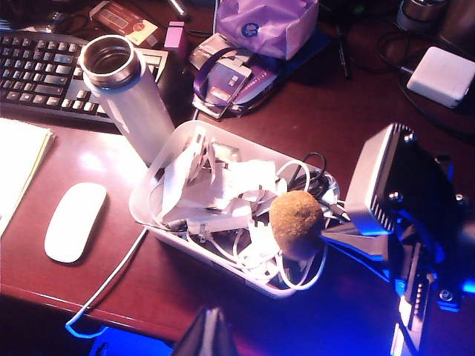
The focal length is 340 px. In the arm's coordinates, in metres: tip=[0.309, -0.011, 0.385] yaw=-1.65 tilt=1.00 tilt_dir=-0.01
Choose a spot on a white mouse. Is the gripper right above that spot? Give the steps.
White mouse: pixel (76, 211)
Spot straight below the gripper: (260, 351)
Gap right in the image ≈ -0.258 m
Gap up in the image ≈ 0.168 m
Image right, in the arm's axes = (cos(yaw), sin(yaw)) = (cos(-1.65), sin(-1.65)) = (-0.079, -0.997)
Image up, in the arm's axes = (-sin(yaw), cos(yaw)) = (0.997, -0.079)
Move = gap right × image right + gap up × image up = -0.258 × (-0.079, -0.997) + 0.168 × (0.997, -0.079) = (0.188, 0.244) m
Goal = tip + move = (0.309, -0.011) + (0.188, 0.244) = (0.497, 0.233) m
Length of the move = √(0.188² + 0.244²) = 0.308 m
Lined up (within 0.02 m)? 0.308 ≥ 0.02, so no
